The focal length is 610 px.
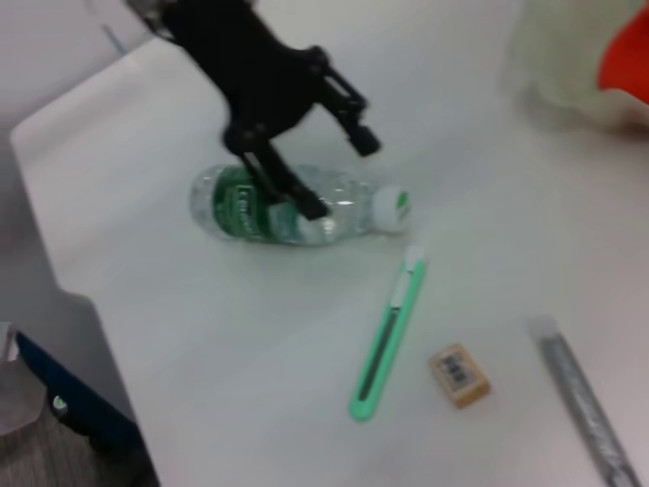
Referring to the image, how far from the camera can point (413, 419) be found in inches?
14.02

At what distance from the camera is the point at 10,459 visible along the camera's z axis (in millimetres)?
1445

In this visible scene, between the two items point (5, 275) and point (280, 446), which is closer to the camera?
point (280, 446)

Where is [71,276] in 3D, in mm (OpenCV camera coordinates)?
(-239, 29, 570)

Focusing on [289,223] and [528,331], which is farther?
[289,223]

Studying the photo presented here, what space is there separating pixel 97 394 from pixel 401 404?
98.3 centimetres

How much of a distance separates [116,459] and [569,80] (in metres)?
1.222

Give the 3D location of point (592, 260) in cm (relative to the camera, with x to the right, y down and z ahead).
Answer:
(16.3, 1.0, 38.7)

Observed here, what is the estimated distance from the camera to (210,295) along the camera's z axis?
0.487 meters

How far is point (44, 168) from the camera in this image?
73.3cm

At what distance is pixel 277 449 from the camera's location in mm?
373

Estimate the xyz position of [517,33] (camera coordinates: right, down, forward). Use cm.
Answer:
(14.4, -16.4, 48.0)

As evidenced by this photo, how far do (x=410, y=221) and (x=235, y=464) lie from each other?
211 mm

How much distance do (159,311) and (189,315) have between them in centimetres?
3.0

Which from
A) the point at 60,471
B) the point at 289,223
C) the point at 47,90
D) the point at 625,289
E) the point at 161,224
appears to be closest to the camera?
the point at 625,289

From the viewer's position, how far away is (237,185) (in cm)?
46.9

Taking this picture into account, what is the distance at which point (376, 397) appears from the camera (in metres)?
0.371

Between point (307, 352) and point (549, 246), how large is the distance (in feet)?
0.573

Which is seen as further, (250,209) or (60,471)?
(60,471)

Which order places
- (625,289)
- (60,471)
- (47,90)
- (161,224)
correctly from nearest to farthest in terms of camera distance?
(625,289), (161,224), (47,90), (60,471)

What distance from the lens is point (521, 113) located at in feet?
1.655

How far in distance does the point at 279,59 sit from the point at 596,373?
25.1 cm

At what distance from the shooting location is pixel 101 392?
3.917 ft
